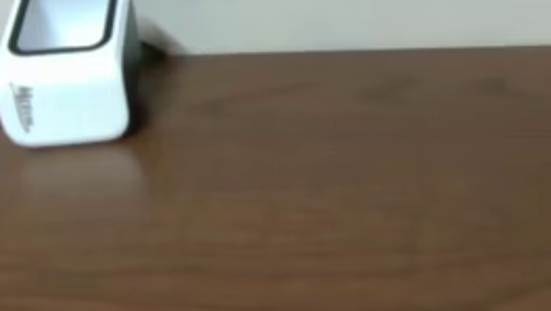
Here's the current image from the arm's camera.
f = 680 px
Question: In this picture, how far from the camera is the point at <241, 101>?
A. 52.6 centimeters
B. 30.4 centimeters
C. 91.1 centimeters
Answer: A.

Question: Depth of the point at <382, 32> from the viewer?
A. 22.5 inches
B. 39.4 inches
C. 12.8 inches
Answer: A.

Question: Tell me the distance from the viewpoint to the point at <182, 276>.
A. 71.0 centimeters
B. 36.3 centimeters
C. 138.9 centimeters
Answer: B.

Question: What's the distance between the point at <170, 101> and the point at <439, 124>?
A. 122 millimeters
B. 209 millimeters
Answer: B.

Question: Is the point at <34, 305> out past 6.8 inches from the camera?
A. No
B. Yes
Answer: B.

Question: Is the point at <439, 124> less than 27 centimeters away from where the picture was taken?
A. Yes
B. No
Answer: B.

